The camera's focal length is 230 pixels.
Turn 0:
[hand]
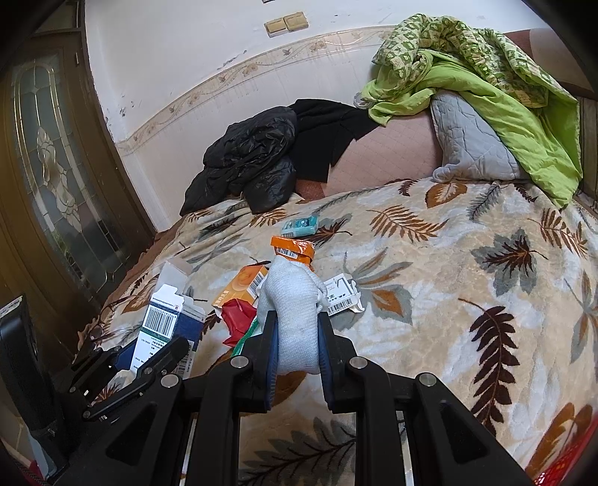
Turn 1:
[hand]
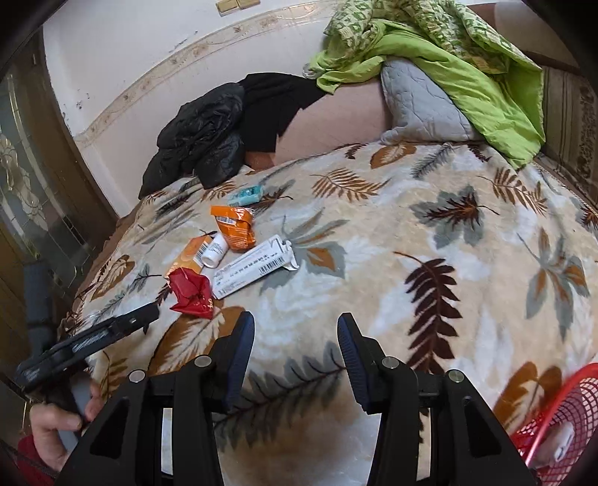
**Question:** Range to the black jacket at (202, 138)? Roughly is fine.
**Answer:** 60 centimetres.

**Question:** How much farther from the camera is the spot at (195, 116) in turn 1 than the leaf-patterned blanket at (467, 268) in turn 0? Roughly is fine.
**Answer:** 34 centimetres.

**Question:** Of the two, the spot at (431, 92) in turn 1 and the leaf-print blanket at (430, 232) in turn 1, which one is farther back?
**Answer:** The spot at (431, 92) in turn 1.

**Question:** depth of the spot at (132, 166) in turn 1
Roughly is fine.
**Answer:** 90 centimetres.

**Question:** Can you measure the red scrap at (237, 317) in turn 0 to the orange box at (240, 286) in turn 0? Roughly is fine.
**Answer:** 8 centimetres.

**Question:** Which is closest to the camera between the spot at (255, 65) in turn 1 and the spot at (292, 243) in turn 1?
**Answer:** The spot at (292, 243) in turn 1.

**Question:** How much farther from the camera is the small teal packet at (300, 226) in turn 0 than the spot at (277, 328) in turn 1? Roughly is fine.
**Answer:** 25 centimetres.

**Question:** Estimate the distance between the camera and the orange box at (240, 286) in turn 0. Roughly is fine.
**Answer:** 35 centimetres.

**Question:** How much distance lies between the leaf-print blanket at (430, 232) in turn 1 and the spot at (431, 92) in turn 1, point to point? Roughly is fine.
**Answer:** 46 centimetres.

